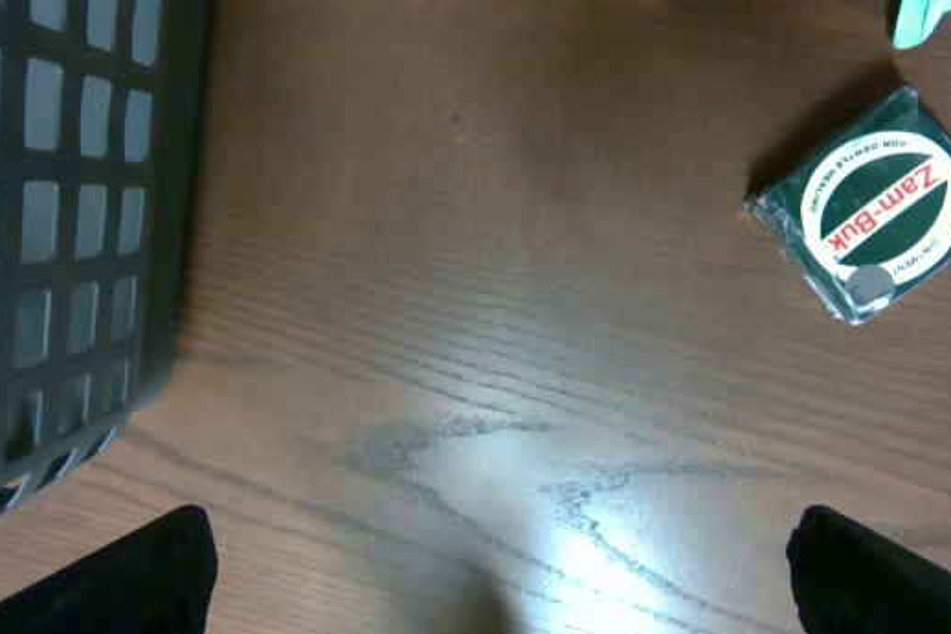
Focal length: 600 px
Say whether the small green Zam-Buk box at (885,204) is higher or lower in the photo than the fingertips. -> Higher.
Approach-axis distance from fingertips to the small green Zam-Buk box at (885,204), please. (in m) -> 0.144 m.
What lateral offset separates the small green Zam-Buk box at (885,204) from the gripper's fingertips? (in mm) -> Right: 142 mm.
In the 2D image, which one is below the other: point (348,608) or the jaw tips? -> Point (348,608).
